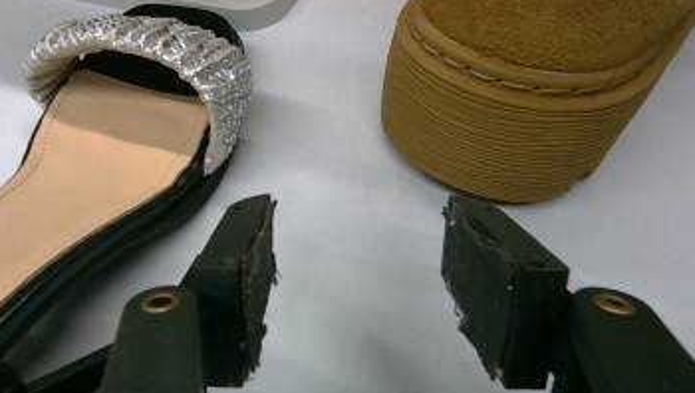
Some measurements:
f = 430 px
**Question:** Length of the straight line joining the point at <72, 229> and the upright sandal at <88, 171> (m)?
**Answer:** 0.033 m

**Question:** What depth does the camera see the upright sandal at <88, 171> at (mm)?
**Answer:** 146 mm

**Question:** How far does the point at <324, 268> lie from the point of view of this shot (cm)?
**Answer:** 14.4 cm

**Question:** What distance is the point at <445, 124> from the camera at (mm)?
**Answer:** 140 mm

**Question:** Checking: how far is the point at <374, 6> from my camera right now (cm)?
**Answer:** 23.5 cm

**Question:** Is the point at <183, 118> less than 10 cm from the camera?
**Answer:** No

